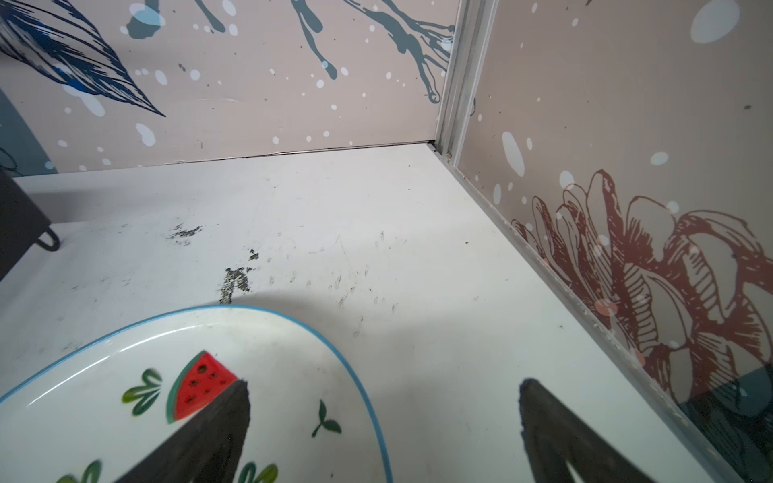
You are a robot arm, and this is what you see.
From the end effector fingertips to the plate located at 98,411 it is 0.168 metres.
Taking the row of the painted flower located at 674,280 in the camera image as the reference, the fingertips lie below it.
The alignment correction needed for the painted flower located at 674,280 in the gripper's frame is 0.241 metres right and 0.042 metres down.
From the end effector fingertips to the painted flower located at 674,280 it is 0.272 metres.
